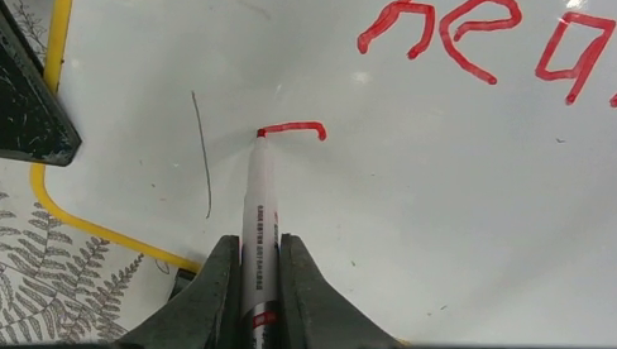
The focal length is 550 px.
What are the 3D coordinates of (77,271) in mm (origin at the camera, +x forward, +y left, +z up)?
(241, 106, -44)

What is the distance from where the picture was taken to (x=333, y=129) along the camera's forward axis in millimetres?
189

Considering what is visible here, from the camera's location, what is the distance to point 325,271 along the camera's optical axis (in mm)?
229

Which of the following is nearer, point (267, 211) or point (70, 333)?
point (267, 211)

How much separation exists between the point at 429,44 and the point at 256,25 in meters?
0.053

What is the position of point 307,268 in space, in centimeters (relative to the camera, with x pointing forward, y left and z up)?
(11.6, 0.0, -2.0)

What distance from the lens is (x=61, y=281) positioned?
238 mm

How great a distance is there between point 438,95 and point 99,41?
0.112m

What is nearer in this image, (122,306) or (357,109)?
(357,109)

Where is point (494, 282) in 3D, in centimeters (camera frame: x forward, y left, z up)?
(22.4, -7.4, -4.3)

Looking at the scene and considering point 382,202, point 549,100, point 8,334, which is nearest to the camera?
point 549,100

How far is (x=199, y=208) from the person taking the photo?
8.45 inches

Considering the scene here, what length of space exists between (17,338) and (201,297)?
18.0 cm

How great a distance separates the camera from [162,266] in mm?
250

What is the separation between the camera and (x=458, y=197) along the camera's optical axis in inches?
7.91

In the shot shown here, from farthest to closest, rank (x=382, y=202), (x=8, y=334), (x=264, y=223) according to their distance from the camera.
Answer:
(x=8, y=334)
(x=382, y=202)
(x=264, y=223)

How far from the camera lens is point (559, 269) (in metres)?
0.217

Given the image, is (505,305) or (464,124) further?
(505,305)

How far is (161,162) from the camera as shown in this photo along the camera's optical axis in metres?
0.203

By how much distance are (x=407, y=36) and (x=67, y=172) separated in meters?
0.137

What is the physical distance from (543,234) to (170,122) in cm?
14.2

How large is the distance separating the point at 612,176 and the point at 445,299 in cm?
7.9

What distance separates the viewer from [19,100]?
17.2 centimetres
